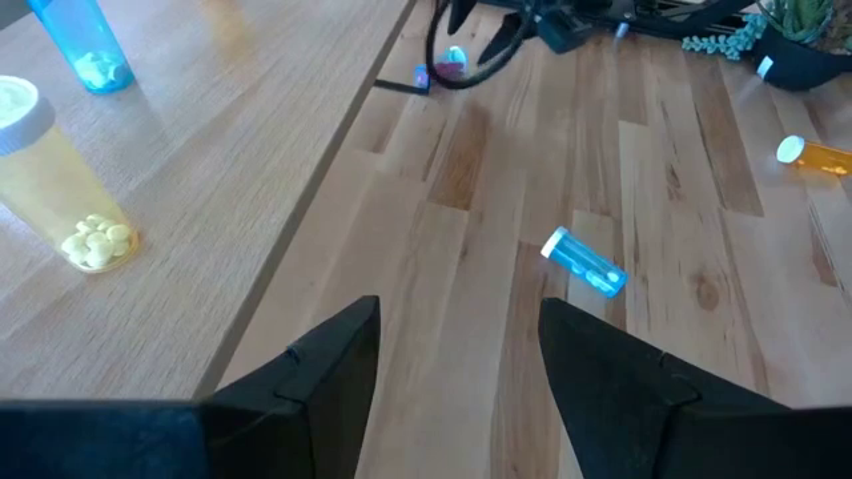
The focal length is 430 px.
Quick check: is the hand left or right of the white cap seen at x=28, y=115 in the frame? Format: JSON
=> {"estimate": "right"}
Relative to the pale yellow bottle seen at x=55, y=193, is the gripper on the right or the left in this photo? Format: JSON
=> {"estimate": "right"}
Does 10 millimetres of forward motion undershoot the pale yellow bottle seen at x=55, y=193, in terms of where the gripper's fingertips end up? Format: JSON
=> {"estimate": true}
If the gripper moves 430 millimetres straight forward, do its fingertips overshoot the position level with the light blue bottle seen at x=563, y=250? Format: JSON
=> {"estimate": true}
Which way should the gripper move sideways to line up with the light blue bottle seen at x=563, y=250, left or right? Format: JSON
=> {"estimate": "right"}
which way vertically in the image should the gripper go to move toward the white cap seen at x=28, y=115, down or up? Format: JSON
=> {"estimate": "up"}
